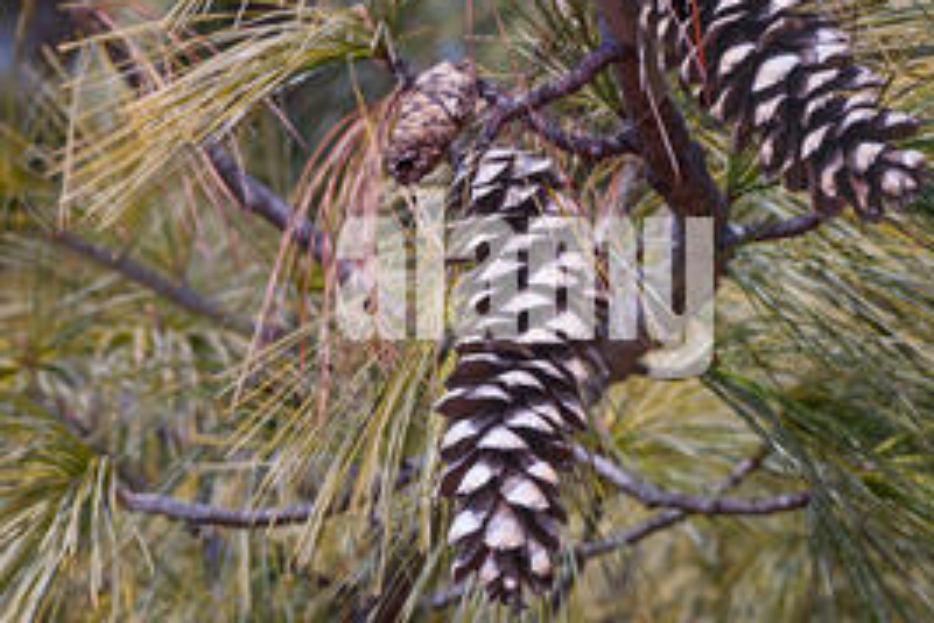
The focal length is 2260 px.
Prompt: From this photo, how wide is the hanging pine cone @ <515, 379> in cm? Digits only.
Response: 4.3

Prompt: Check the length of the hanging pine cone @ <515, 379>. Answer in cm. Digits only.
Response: 13.0

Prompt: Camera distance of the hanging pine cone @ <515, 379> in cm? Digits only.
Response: 65.3

